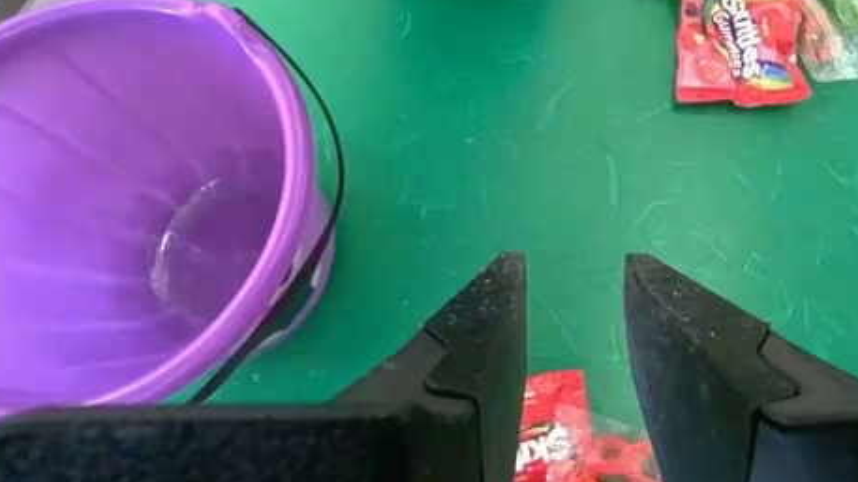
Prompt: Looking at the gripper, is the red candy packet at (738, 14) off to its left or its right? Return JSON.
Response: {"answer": "right"}

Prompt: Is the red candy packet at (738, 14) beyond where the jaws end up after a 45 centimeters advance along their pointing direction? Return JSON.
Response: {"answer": false}

